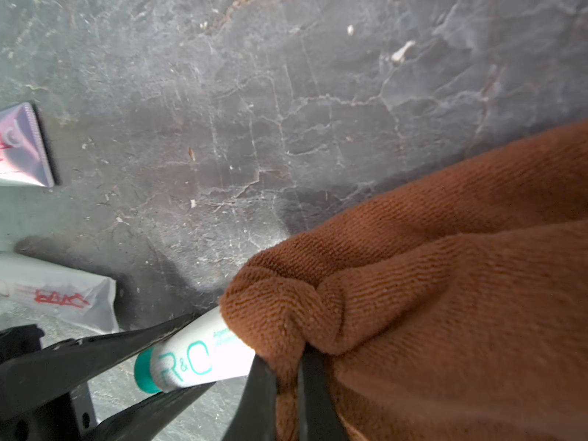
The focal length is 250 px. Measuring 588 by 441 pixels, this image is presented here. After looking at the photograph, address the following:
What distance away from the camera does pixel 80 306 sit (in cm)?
17.4

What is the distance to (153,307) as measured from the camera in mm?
167

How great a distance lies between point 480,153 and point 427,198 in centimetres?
2.2

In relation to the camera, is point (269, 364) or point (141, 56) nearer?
point (269, 364)

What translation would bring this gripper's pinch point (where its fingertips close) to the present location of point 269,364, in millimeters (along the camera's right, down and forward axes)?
(-4, -8, -21)

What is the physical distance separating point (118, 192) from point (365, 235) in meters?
0.15

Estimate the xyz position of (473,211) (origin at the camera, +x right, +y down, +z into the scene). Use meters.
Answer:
(0.061, -0.003, 0.087)

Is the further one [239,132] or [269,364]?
[239,132]

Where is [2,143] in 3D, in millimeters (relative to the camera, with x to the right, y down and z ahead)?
(-205, -50, 163)

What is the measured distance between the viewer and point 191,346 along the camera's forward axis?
4.83 inches

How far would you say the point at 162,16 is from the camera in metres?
0.11

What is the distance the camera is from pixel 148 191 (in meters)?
0.14

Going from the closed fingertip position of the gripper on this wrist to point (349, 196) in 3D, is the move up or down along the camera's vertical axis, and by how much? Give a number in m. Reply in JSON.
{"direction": "up", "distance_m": 0.058}

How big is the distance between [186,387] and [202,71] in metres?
0.15

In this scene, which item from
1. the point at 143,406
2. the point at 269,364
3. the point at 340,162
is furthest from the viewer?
the point at 143,406

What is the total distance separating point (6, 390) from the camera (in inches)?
4.07

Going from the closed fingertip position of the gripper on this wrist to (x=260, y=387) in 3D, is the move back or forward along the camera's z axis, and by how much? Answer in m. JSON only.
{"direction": "back", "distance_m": 0.024}

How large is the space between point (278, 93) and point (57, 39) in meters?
0.15

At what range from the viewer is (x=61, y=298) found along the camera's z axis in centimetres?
17.6

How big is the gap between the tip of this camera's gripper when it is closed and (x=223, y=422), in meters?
0.12

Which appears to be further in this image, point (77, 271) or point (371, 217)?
point (77, 271)

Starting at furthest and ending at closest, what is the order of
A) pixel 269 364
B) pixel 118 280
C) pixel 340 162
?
pixel 118 280 > pixel 340 162 > pixel 269 364

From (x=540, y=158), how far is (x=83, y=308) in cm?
26.0

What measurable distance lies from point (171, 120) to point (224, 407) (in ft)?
0.57

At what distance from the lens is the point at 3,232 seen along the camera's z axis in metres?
0.21

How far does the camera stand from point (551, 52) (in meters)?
0.07

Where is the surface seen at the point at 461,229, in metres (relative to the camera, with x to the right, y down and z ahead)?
(0.059, 0.003, 0.090)
